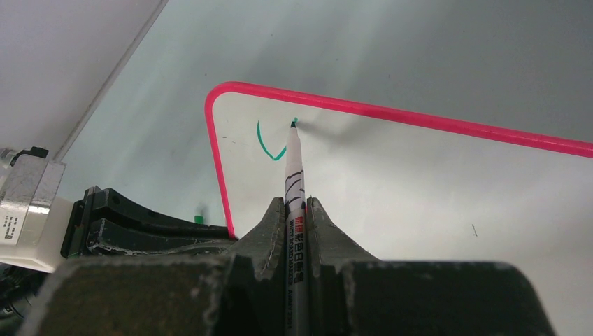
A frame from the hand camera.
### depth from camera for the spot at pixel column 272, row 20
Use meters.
0.454

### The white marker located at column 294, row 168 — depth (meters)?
0.155

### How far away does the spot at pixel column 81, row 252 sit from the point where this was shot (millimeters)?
203

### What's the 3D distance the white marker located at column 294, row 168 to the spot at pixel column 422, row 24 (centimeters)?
36.0

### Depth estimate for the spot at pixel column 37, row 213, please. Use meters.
0.176

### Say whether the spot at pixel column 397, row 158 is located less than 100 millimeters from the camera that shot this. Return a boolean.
False

